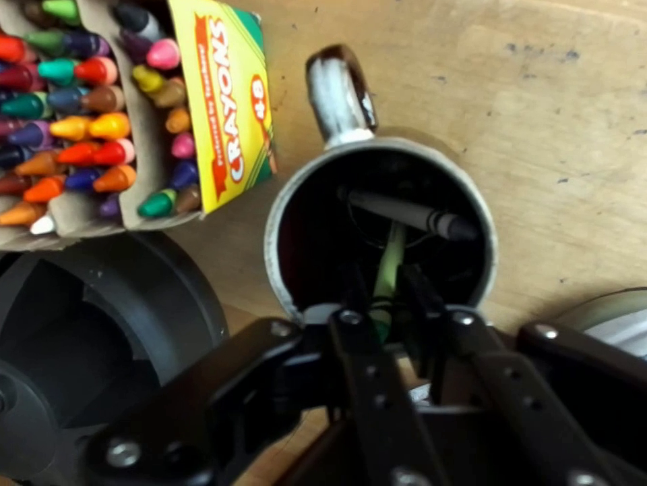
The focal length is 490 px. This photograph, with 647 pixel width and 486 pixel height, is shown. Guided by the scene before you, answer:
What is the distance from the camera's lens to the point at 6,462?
226 millimetres

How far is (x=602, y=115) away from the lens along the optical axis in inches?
8.43

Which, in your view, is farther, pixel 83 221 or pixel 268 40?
pixel 268 40

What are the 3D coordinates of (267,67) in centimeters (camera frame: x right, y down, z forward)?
(-2.7, -8.3, 23.4)

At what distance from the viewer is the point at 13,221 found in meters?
0.15

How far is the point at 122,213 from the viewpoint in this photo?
15.5cm

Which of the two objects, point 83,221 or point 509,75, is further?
point 509,75

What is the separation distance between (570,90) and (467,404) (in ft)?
0.52

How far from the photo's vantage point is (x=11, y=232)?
0.15m

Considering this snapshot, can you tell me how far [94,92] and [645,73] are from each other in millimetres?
207

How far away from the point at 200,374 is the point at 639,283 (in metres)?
0.21

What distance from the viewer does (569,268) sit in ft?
0.77

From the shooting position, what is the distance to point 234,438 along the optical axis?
10.2 cm

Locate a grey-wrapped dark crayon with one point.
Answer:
[404, 211]

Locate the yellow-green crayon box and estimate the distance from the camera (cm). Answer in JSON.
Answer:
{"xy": [230, 100], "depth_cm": 18.9}

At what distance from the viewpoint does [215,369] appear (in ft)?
0.34

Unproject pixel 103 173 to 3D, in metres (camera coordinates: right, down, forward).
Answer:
(-0.073, -0.023, 0.158)

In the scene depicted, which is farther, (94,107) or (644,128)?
(644,128)

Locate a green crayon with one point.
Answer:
(392, 253)

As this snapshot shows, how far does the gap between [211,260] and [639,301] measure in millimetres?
202
